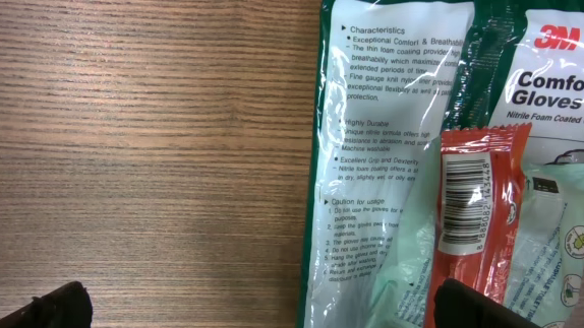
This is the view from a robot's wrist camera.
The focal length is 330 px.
How far laterally do the gripper fingers have to travel to be aligned with the red packet @ (476, 203)? Answer in m. Just the number. Use signs: + is left.

-0.066

Does the hand have to go higher or lower in its camera image to point at the red packet @ (476, 203)?

up

The red packet @ (476, 203): how far in front of the fingers, along the direction the hand points? Answer in m. Just the number.

0.017

